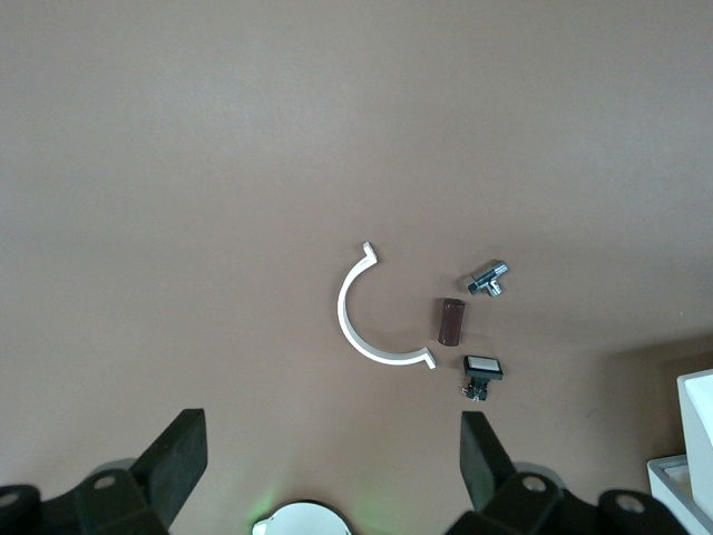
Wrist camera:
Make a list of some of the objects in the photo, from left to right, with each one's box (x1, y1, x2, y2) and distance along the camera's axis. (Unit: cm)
- white curved plastic part: [338, 242, 436, 369], 61.6 cm
- dark brown cylinder: [438, 298, 466, 347], 59.2 cm

